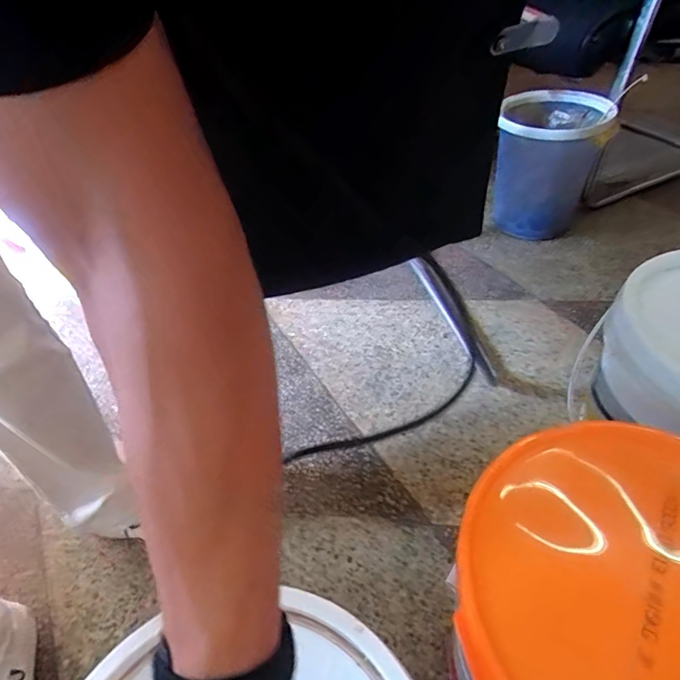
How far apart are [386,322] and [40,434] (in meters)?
0.67

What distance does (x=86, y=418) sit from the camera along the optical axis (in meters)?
0.61

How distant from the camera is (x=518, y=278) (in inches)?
41.94

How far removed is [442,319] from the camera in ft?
3.29

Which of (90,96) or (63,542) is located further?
(63,542)

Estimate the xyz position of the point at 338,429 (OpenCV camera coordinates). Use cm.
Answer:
(-0.3, 16.2, 84.4)

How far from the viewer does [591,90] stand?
3.564 ft

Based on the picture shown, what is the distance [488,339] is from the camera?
955mm

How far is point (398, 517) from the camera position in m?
0.73

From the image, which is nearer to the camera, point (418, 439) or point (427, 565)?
point (427, 565)

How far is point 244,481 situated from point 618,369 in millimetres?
531

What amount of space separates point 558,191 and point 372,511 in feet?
2.92

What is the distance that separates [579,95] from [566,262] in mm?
397

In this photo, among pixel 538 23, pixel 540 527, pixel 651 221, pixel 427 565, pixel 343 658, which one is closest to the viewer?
pixel 343 658

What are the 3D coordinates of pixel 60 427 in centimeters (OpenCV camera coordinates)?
(-34.6, 10.8, 57.9)

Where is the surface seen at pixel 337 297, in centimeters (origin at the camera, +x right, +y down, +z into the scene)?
(-0.6, -10.0, 109.4)

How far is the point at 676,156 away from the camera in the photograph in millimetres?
1358

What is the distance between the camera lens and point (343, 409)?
0.88 metres

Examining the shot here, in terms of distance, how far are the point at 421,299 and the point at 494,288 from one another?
166 mm

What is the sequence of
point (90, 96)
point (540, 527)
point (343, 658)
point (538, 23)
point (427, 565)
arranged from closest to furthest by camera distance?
1. point (90, 96)
2. point (343, 658)
3. point (540, 527)
4. point (538, 23)
5. point (427, 565)

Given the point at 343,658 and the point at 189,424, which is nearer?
the point at 189,424

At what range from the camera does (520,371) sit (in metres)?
0.90
